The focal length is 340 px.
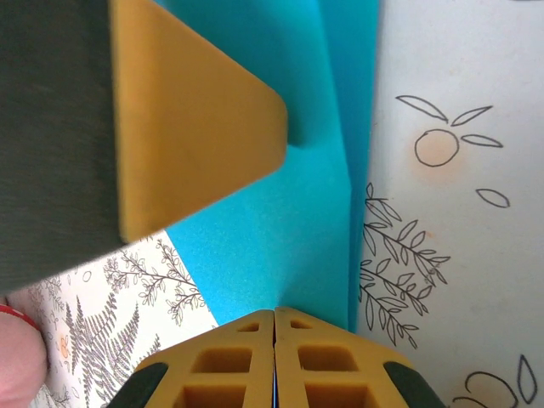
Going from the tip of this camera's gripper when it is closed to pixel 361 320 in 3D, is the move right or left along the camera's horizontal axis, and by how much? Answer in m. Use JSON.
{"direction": "right", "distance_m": 0.022}

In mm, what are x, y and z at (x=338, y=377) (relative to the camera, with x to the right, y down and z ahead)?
(12, 31, 60)

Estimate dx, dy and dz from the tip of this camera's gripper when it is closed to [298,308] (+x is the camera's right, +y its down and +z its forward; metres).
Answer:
(0.007, -0.004, 0.002)

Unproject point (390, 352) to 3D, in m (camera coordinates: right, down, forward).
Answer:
(0.024, 0.030, 0.068)

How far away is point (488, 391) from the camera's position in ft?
0.23

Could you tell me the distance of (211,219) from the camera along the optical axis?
11.0 cm

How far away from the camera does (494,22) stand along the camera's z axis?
0.06 meters

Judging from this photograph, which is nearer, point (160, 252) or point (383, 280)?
point (383, 280)

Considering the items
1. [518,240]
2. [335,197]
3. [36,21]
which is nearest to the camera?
[36,21]

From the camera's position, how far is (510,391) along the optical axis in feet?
0.22

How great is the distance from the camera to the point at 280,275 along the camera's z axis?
9.7 cm

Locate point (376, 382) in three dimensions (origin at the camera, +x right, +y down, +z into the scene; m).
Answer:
(0.018, 0.031, 0.058)

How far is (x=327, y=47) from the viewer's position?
79 millimetres

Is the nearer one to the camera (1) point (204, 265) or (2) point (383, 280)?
(2) point (383, 280)

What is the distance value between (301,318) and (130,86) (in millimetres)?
64

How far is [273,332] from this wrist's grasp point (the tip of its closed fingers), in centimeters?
1.7

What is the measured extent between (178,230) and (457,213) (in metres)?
0.09

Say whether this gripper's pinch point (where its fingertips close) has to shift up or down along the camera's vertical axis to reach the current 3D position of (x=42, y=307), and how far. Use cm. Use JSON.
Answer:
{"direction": "down", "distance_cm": 4.0}

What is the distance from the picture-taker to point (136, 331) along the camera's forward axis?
0.16 meters

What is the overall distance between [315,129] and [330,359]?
54 mm

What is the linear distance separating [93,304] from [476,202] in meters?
0.19

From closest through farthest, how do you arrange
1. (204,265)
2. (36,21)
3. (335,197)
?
(36,21) < (335,197) < (204,265)

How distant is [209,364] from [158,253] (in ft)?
0.25

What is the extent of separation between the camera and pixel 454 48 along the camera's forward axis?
0.07 metres

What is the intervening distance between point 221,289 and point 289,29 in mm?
82

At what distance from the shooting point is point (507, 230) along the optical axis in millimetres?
64

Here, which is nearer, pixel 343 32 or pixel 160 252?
pixel 343 32
